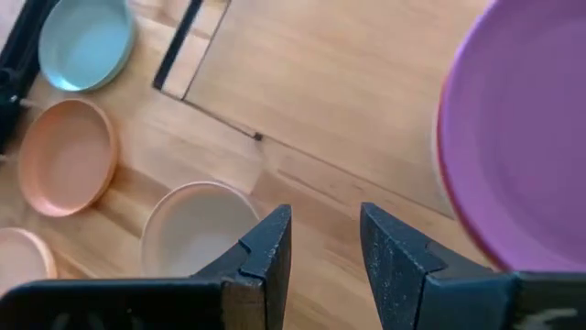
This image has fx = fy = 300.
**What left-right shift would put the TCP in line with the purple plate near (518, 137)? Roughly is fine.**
right: 11 centimeters

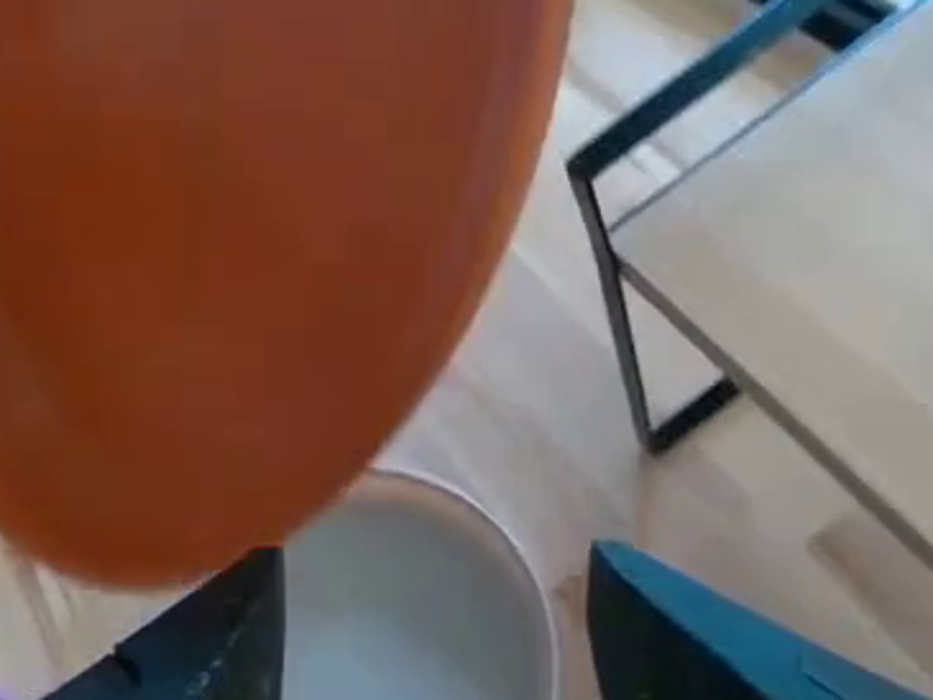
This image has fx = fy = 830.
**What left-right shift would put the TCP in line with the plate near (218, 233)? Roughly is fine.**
left: 4 centimeters

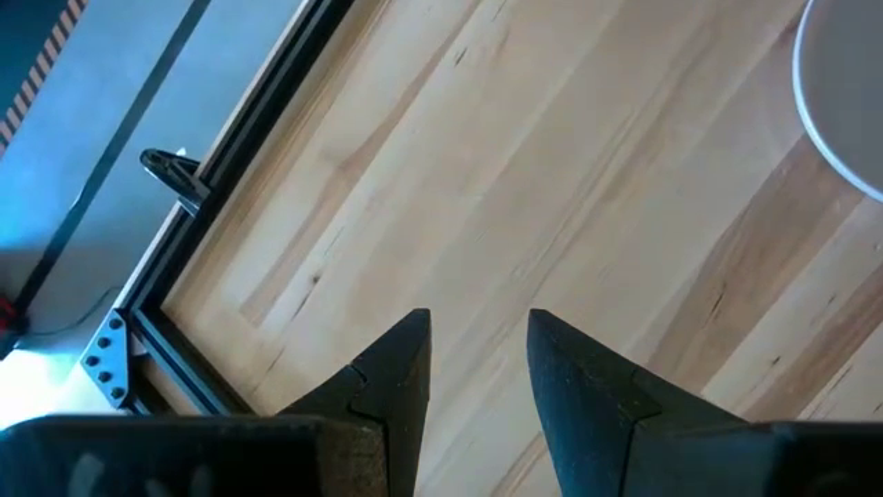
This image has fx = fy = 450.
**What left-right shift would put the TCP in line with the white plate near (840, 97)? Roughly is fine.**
right: 21 centimeters

